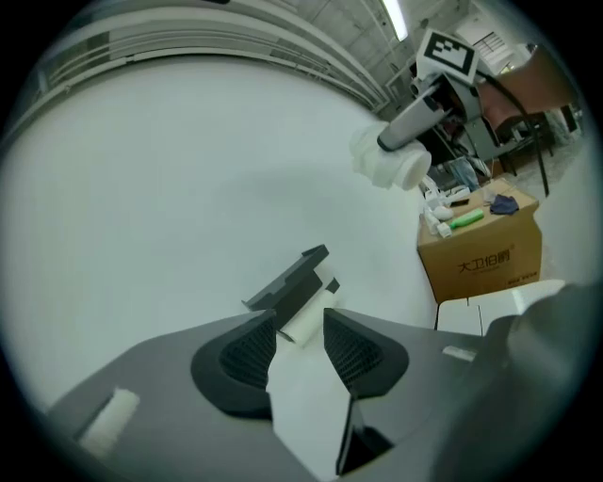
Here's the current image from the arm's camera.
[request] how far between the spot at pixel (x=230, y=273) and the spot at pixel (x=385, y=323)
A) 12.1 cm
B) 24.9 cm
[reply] B
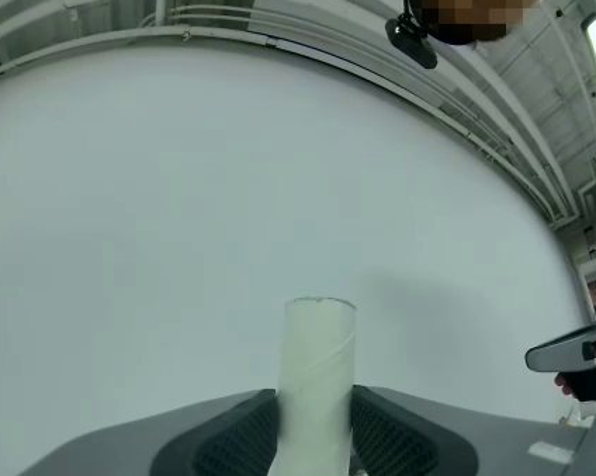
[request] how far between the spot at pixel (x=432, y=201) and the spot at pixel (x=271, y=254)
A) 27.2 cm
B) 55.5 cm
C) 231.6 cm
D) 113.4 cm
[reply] B
